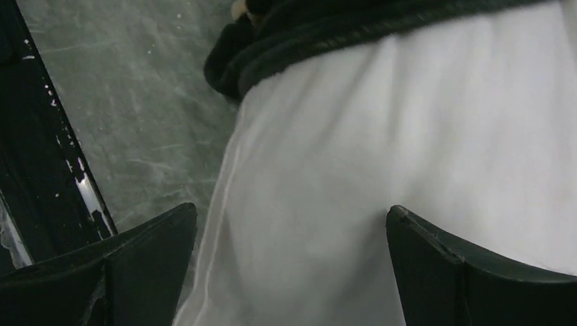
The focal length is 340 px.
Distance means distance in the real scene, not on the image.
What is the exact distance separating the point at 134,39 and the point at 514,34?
11.46 inches

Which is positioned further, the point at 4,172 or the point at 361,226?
the point at 4,172

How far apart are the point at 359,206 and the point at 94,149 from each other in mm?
248

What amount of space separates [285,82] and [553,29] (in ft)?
0.422

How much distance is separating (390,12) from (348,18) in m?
0.020

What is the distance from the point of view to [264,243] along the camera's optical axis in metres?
0.163

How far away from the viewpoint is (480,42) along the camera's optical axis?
14.6 centimetres

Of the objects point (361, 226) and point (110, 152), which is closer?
point (361, 226)

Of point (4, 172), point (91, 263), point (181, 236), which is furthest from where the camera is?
point (4, 172)

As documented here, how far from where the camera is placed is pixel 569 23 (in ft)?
0.482

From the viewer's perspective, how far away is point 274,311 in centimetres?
15.8

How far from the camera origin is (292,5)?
0.602 feet

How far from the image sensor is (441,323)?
8.8 centimetres

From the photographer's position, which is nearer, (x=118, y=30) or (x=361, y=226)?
(x=361, y=226)

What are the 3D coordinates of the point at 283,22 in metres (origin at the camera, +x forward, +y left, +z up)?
(0.192, 0.003, 0.080)

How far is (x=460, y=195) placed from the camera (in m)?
0.135

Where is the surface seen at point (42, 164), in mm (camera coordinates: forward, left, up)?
(281, 201, -1)

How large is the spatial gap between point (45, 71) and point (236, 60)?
0.587 ft

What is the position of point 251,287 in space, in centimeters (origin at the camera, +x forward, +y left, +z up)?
(16.4, 1.8, -6.1)

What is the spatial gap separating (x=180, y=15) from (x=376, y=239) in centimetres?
27.8

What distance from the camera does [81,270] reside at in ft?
0.253

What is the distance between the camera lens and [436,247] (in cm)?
9.1

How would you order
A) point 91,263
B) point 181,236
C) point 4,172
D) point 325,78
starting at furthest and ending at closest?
point 4,172, point 325,78, point 181,236, point 91,263
